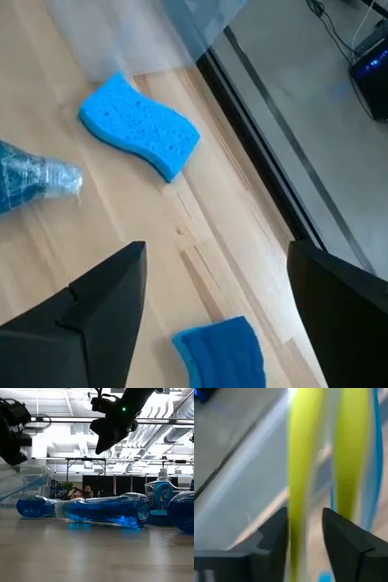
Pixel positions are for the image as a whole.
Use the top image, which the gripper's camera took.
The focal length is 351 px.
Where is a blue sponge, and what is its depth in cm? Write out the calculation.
Position in the image: (141, 124)
Endpoints: (91, 92), (187, 160)
Span in pixels = √((187 - 91)² + (160 - 92)²) = 118 px
Actual span ≈ 10.7 cm
Depth = focal length · actual span / span in pixels = 351 · 10.7 / 118 = 31.8 cm
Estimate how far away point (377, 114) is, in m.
2.56
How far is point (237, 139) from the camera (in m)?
0.41
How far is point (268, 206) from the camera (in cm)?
38.5
